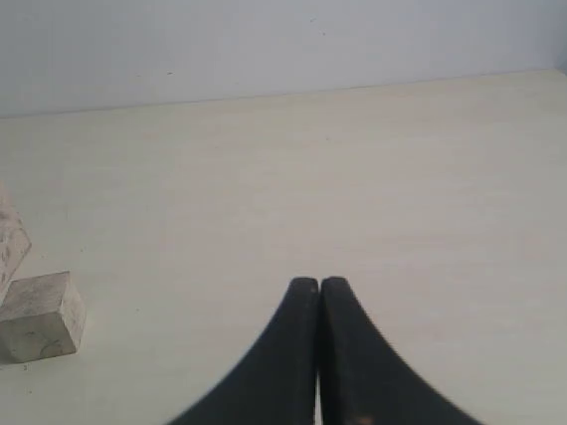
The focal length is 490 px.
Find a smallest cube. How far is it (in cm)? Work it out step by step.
Location: (39, 317)
Endpoints: (32, 276), (46, 358)
Size in pixels = sqrt((46 - 32)^2 + (358 - 276)^2) = 83 px
True size ≈ 5.4 cm
Distance from the camera = focal length * true size / size in pixels = 490 * 5.4 / 83 = 31.9 cm
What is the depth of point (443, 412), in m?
0.066
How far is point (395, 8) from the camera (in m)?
0.632
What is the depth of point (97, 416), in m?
0.293
